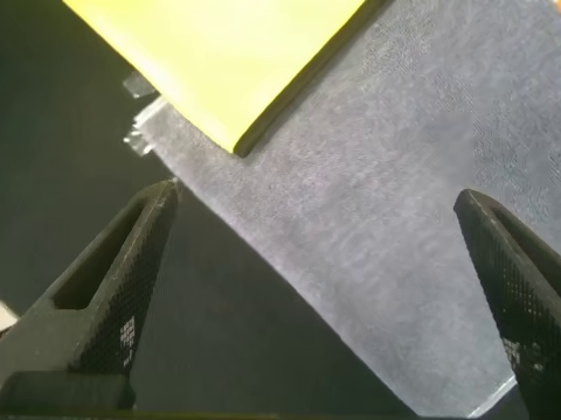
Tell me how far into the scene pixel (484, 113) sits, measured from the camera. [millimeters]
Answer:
248 millimeters
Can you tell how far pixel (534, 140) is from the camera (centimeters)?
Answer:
25 centimeters
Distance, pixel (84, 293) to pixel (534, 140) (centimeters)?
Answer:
28 centimeters
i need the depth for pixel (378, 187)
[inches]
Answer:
10 inches
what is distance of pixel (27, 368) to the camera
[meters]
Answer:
0.06 meters
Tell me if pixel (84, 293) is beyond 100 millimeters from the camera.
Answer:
No
